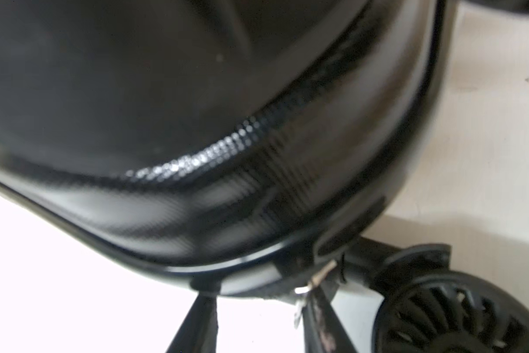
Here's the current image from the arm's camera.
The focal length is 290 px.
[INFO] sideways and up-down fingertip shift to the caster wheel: 7.5 centimeters right / 2.0 centimeters down
